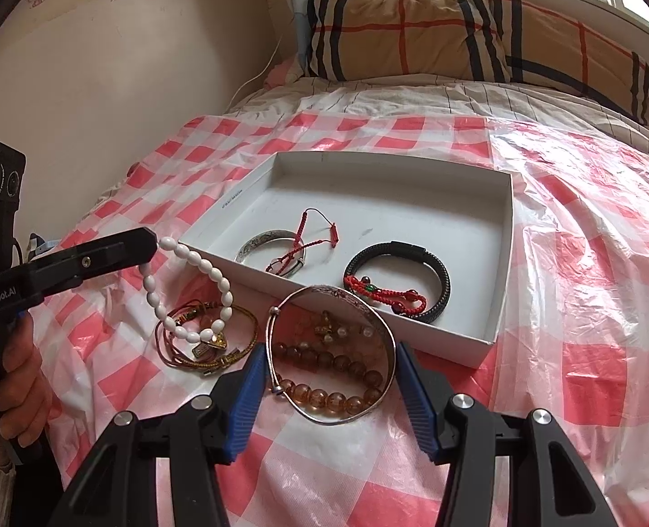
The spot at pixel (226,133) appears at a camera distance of 607 millimetres.
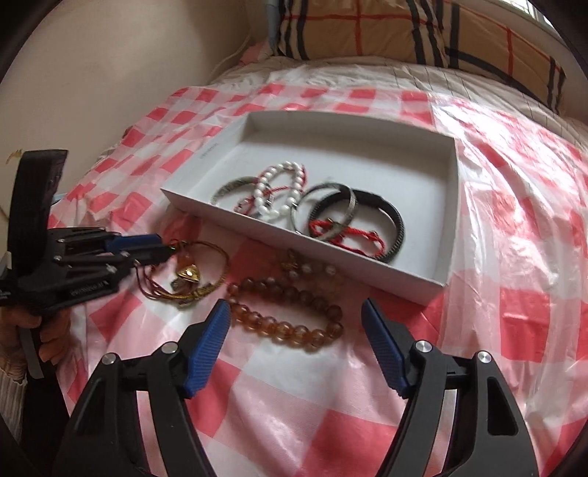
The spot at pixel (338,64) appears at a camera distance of 563 millimetres.
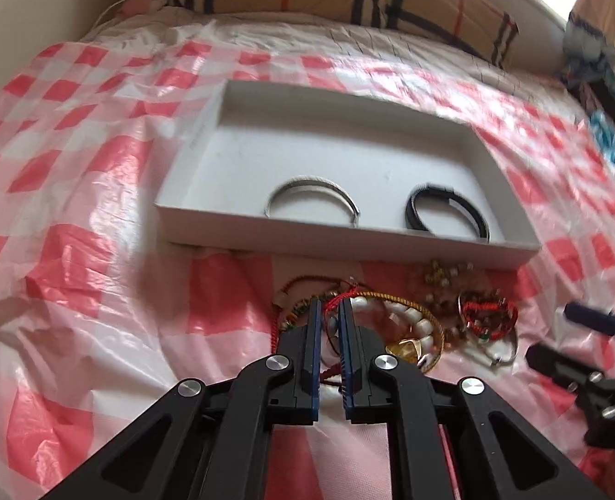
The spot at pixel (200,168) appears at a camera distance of 214 millimetres.
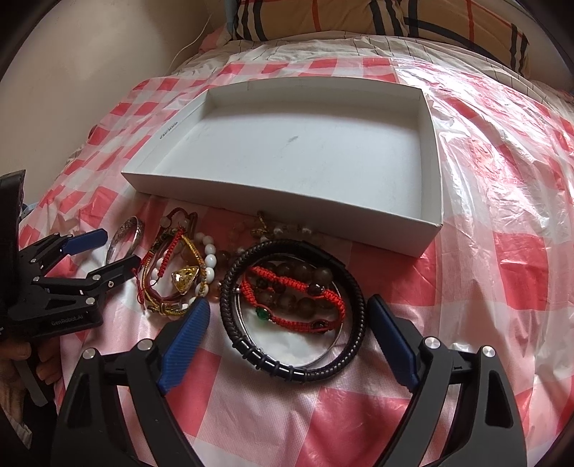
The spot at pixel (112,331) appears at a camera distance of 110 millimetres.
